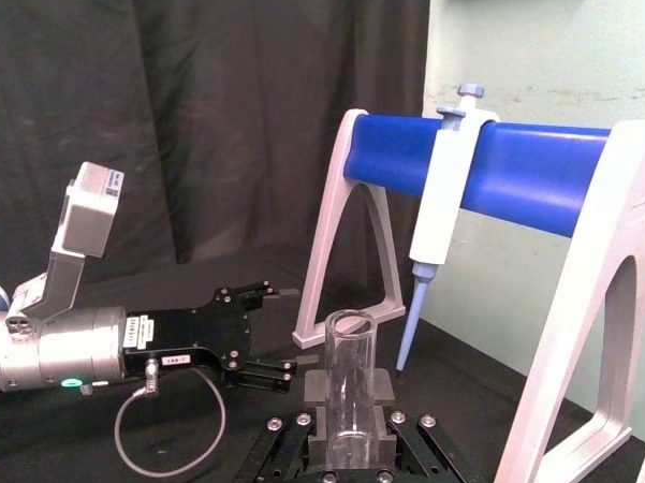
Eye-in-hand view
nearer of the surface at <283, 331> and the surface at <563, 232>	the surface at <563, 232>
depth reading for the surface at <611, 89>	58.6 cm
depth to the surface at <617, 482>	34.2 cm
farther from lens, the surface at <236, 308> or the surface at <538, 23>	the surface at <538, 23>
range to the surface at <316, 279>	51.2 cm
